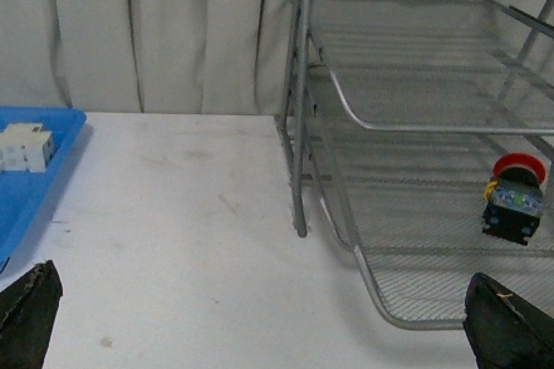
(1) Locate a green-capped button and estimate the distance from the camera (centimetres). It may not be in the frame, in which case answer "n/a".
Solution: n/a
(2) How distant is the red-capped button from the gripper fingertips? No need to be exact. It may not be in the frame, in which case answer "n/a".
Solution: 35 cm
